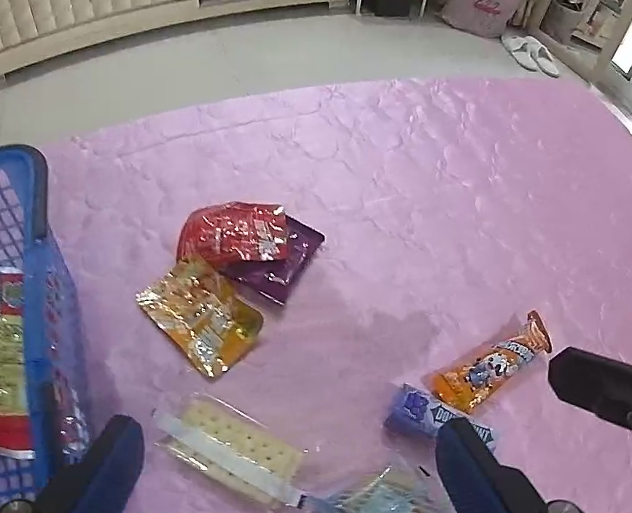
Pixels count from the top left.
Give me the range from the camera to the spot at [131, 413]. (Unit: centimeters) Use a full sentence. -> The spot at [131, 413] has a depth from the camera of 28 cm.
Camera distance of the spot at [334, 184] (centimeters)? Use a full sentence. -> From the viewpoint of this photo, the spot at [334, 184] is 43 cm away.
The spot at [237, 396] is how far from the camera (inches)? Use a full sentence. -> From the lens, the spot at [237, 396] is about 12 in away.
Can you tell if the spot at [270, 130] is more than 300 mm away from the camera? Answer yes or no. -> Yes.
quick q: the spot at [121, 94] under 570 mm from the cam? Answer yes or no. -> No.
